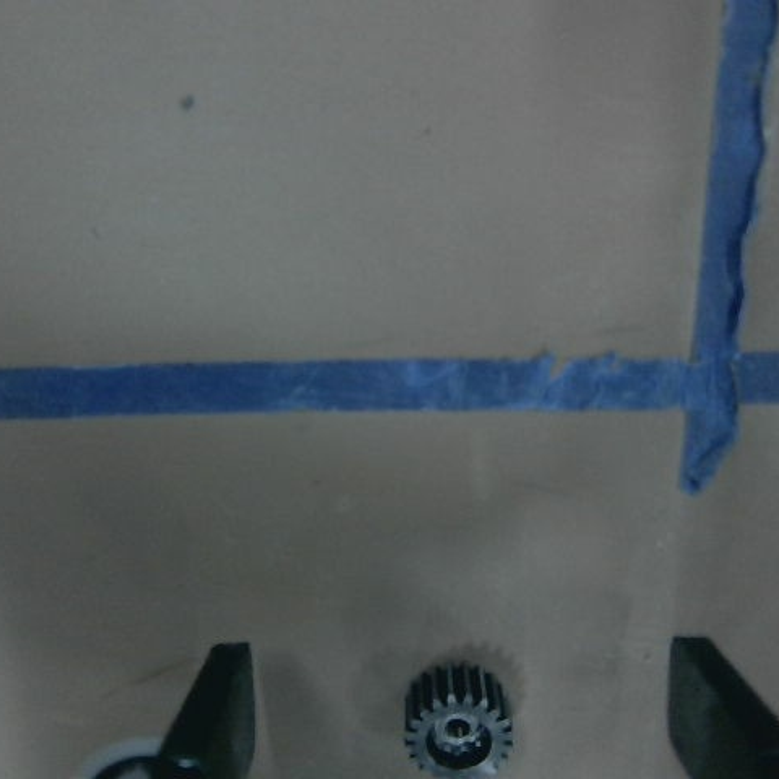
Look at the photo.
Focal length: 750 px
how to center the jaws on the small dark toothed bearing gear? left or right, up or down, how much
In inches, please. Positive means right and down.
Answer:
0.0, 0.3
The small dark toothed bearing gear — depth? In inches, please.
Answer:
6.0
